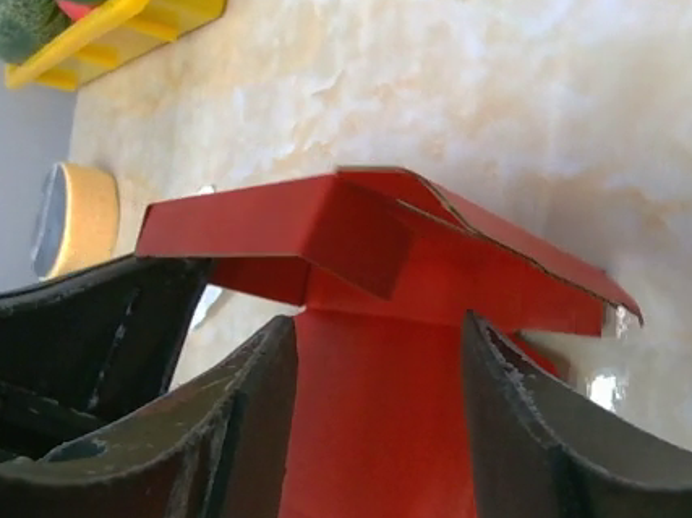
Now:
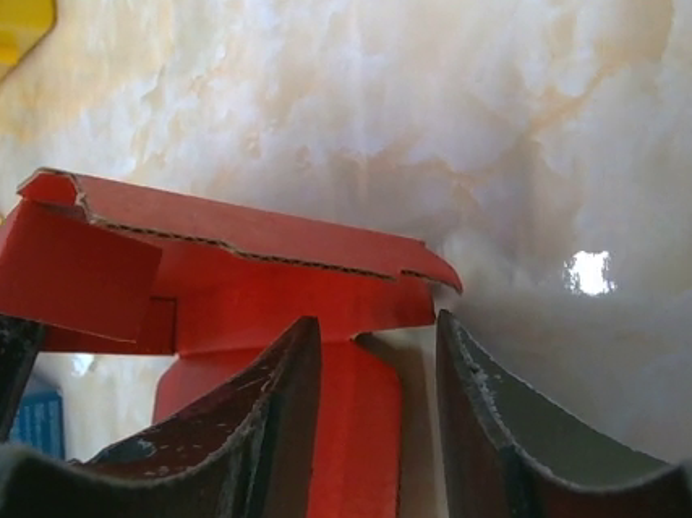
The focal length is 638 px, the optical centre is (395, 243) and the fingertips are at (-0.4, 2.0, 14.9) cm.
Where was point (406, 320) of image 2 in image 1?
[576, 328]
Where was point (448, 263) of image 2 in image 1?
[626, 290]
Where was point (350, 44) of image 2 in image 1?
[561, 83]
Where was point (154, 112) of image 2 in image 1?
[326, 108]
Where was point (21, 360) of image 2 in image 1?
[196, 286]
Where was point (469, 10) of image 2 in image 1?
[688, 75]
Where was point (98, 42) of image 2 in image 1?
[270, 38]
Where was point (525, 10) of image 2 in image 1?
out of view
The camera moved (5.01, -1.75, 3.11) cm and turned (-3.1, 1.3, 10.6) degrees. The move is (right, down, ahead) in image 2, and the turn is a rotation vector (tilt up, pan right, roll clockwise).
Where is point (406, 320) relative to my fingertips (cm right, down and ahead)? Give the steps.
Same point in image 1: (576, 328)
Lens distortion: small
Without the rotation = (576, 328) rotated by (3.1, -1.3, -10.6) degrees = (569, 260)
Shift in x = 569 - 406 = 163 px
Pixels from centre = 569 - 395 = 174 px
Depth = (focal length × move right - pixels from centre × move ahead) / shift = (638 × 5.01 - 174 × 3.11) / 163 = (3196.38 - 541.14) / 163 = 2655.24 / 163 = 16.3 cm
Right of the camera = (x - centre x) × depth / focal length = (406 - 395) × 16.3 / 638 = 0.3 cm
Down from the camera = (y - centre y) × depth / focal length = (320 - 243) × 16.3 / 638 = 2.0 cm
Offset = (right, down, depth) - fingertips = (0.3, 2.0, 16.3) - (-0.4, 2.0, 14.9) = (0.7, 0.0, 1.4) cm
Between the fingers? maybe
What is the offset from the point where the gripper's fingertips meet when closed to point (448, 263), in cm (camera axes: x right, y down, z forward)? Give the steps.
Same point in image 1: (626, 290)
Lens distortion: small
Without the rotation = (626, 290) rotated by (3.1, -1.3, -10.6) degrees = (611, 214)
Shift in x = 611 - 448 = 163 px
Pixels from centre = 611 - 395 = 216 px
Depth = (focal length × move right - pixels from centre × move ahead) / shift = (638 × 5.01 - 216 × 3.11) / 163 = (3196.38 - 671.76) / 163 = 2524.62 / 163 = 15.5 cm
Right of the camera = (x - centre x) × depth / focal length = (448 - 395) × 15.5 / 638 = 1.3 cm
Down from the camera = (y - centre y) × depth / focal length = (263 - 243) × 15.5 / 638 = 0.5 cm
Offset = (right, down, depth) - fingertips = (1.3, 0.5, 15.5) - (-0.4, 2.0, 14.9) = (1.7, -1.5, 0.6) cm
Between the fingers? no
